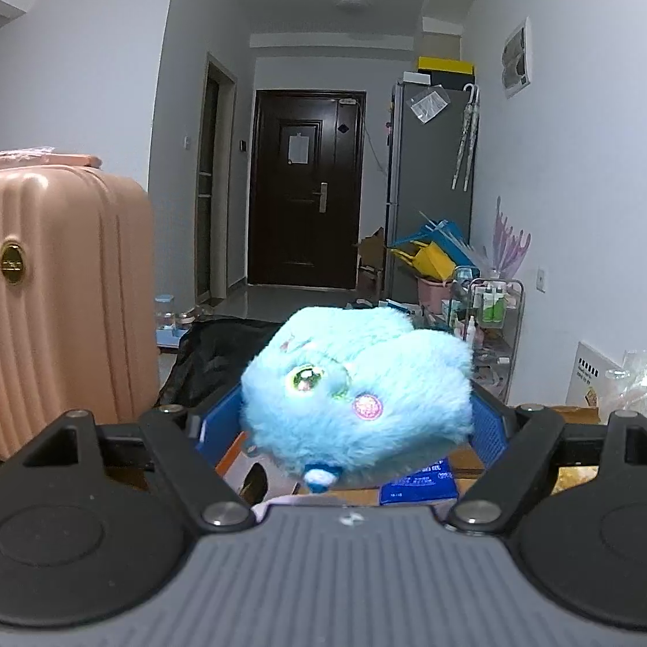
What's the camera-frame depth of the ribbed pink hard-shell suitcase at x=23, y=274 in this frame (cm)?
about 21.2 centimetres
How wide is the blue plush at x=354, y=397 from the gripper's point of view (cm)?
about 7.2 centimetres
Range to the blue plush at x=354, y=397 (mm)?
about 128 millimetres
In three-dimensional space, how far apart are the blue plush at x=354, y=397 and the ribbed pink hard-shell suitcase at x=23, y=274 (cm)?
about 22.5 centimetres
